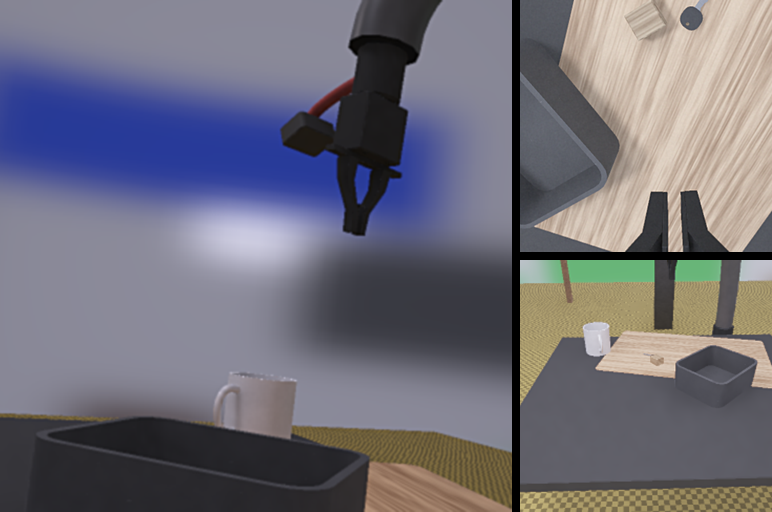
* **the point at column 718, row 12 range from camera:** 33.6 cm.
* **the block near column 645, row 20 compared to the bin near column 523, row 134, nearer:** The block.
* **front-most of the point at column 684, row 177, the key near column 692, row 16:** The key near column 692, row 16.
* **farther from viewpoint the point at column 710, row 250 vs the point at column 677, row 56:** The point at column 677, row 56.
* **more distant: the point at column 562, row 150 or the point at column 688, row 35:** The point at column 562, row 150.
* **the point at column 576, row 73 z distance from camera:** 39.1 cm.
